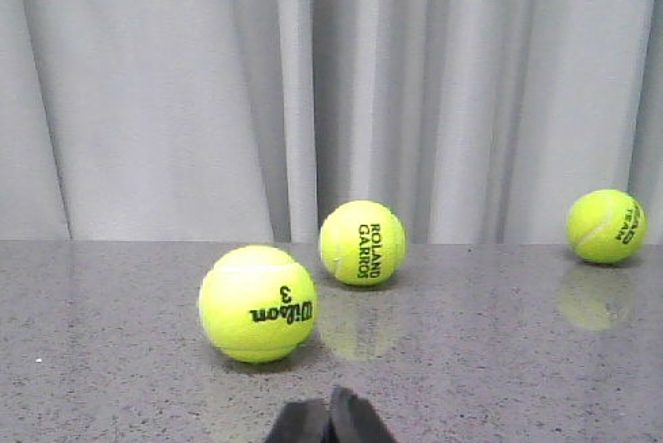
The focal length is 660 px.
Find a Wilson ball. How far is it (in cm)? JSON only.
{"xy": [257, 293], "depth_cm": 35.5}
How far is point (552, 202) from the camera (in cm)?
66.2
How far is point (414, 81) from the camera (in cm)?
61.4
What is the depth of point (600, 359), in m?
0.40
